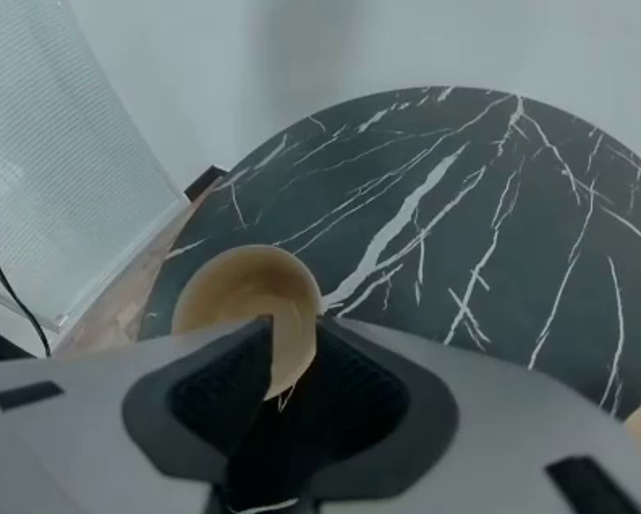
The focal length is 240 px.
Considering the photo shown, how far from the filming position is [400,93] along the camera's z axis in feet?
1.293

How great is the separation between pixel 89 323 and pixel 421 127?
1.726 metres

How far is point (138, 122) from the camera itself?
2.870ft

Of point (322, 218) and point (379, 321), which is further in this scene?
point (322, 218)

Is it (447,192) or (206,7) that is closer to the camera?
(447,192)

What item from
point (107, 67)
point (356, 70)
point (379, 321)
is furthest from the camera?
point (107, 67)

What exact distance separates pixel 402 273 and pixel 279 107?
1.951ft

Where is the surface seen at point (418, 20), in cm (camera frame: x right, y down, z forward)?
(20.2, -42.5, 31.1)

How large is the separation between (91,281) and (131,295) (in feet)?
0.821

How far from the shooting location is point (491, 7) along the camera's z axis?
241 mm

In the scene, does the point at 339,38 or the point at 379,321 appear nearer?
the point at 379,321

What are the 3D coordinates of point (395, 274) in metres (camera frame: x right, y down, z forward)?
(0.069, 0.018, 0.227)

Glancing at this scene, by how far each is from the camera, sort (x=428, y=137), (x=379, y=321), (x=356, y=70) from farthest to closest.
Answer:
(x=356, y=70)
(x=428, y=137)
(x=379, y=321)

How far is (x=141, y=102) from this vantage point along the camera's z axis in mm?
773

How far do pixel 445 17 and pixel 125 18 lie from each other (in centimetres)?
103.8

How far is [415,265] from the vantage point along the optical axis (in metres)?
0.228

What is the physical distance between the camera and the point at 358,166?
0.995 feet

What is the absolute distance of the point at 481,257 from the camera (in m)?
0.221

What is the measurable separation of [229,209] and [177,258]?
0.290 ft

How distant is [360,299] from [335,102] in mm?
507

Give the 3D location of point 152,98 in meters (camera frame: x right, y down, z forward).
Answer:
(-0.694, -0.626, 0.722)

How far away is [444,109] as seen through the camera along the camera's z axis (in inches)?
13.76

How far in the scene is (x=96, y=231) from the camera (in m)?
0.932
